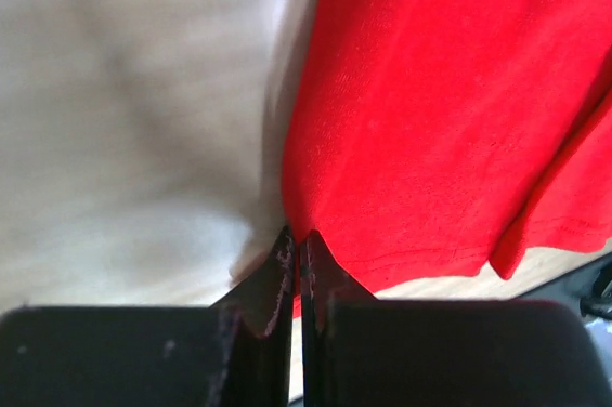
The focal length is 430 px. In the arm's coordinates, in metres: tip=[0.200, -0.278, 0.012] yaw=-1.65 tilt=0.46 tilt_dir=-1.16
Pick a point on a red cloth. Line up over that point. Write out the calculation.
Red cloth: pixel (473, 123)
Spot straight below the gripper: (297, 232)
Error right in the picture ≈ 0.069 m
Error up in the picture ≈ 0.030 m
Picture right, in the arm's axes = (cos(yaw), sin(yaw)) = (cos(-1.65), sin(-1.65)) = (-0.079, -0.997)
Picture up, in the arm's axes = (-sin(yaw), cos(yaw)) = (0.997, -0.079)
Move = error right * picture right + error up * picture up = 0.069 * (-0.079, -0.997) + 0.030 * (0.997, -0.079) = (0.024, -0.071) m
Goal = tip + move = (0.200, -0.278) + (0.024, -0.071) = (0.224, -0.349) m
Distance to move = sqrt(0.024^2 + (-0.071)^2) = 0.075 m
Lined up before the move (within 0.02 m)? 0.075 >= 0.02, so no
